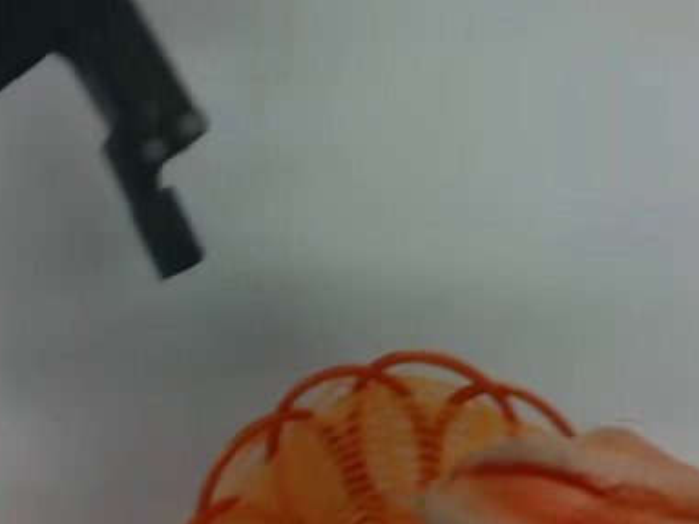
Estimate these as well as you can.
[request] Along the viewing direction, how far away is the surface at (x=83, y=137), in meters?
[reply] Around 0.365 meters.
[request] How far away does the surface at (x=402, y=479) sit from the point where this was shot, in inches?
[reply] 11.9 inches from the camera.
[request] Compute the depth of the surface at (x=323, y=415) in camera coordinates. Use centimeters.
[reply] 28.8 centimeters from the camera.
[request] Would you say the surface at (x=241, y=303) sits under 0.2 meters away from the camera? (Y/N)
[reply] N.
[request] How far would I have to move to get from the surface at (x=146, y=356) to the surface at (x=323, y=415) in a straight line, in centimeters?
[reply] Roughly 6.8 centimeters in a straight line.
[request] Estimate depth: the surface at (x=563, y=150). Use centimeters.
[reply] It's about 38.8 centimeters away.
